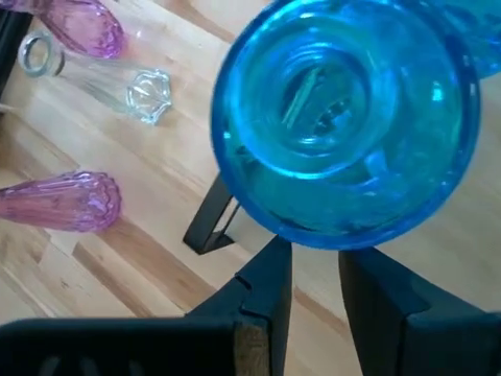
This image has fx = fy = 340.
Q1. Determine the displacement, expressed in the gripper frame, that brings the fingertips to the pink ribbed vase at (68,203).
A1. 232 millimetres left; 79 millimetres down; 217 millimetres forward

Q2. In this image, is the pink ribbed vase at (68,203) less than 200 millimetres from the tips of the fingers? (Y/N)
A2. N

